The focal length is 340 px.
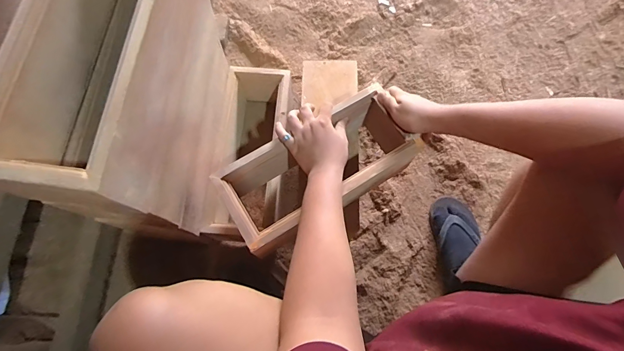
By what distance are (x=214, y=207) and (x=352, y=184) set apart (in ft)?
1.023

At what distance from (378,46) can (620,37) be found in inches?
26.48

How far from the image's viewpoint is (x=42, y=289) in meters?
0.784

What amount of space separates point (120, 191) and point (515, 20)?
3.736 ft

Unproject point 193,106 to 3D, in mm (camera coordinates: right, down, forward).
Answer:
(-209, -122, 605)

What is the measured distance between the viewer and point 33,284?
77.1 centimetres

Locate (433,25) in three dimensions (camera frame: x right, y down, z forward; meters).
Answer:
(0.358, -0.443, 1.009)

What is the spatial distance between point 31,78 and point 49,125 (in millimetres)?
59

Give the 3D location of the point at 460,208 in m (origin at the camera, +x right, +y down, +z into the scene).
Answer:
(0.350, 0.078, 0.807)

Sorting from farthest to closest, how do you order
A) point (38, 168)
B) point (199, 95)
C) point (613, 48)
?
point (613, 48)
point (199, 95)
point (38, 168)

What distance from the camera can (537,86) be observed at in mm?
932

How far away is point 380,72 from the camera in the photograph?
95.9 cm

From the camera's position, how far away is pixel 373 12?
1013mm

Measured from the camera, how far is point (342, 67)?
2.578ft

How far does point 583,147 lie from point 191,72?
0.562m

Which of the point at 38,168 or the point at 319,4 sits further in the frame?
the point at 319,4

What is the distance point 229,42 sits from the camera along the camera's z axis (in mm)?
968

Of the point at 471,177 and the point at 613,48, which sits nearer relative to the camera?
the point at 471,177

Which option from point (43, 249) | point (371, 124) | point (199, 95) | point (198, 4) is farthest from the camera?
point (43, 249)

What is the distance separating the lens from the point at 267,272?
0.861 metres

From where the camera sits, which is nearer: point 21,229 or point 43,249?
point 21,229

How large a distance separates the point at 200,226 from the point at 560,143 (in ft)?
1.984

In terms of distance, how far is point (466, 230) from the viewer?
0.771 m
